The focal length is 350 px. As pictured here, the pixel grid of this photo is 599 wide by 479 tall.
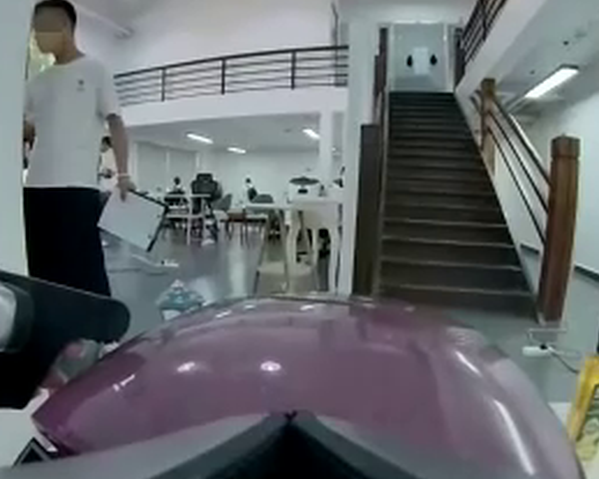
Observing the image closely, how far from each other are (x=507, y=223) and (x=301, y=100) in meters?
4.792

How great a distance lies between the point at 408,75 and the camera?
24.470 ft

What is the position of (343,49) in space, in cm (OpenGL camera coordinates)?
(86.6, 373.6, -636.7)

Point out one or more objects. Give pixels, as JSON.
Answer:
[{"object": "lid dome", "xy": [322, 364]}, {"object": "person", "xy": [70, 179]}]

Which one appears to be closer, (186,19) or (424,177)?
(424,177)

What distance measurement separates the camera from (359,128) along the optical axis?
2.412 m

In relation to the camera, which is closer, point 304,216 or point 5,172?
point 5,172

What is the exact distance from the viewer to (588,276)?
3474mm

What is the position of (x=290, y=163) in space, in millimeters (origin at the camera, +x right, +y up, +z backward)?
(-206, 1708, -7684)

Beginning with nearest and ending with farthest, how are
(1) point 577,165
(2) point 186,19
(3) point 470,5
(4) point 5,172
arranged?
(4) point 5,172
(1) point 577,165
(3) point 470,5
(2) point 186,19

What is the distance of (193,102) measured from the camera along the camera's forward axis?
281.07 inches

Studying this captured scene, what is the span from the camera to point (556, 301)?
7.012 ft

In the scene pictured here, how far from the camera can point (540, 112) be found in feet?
15.601

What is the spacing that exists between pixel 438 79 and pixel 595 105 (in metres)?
4.597

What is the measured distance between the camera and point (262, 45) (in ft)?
22.361

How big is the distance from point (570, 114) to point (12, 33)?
5.525 metres

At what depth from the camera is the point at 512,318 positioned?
2248mm

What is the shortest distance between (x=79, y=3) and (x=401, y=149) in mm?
7466
